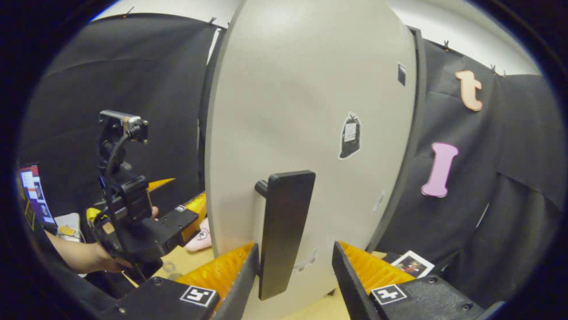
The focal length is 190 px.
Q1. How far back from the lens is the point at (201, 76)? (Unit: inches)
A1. 35.3 inches

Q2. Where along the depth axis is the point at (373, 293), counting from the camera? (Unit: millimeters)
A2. 62 millimeters

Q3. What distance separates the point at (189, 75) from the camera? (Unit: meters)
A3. 0.835 meters

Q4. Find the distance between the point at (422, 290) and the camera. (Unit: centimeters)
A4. 5.3 centimeters

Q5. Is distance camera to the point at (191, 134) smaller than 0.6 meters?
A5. No

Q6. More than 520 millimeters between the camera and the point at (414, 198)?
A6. Yes

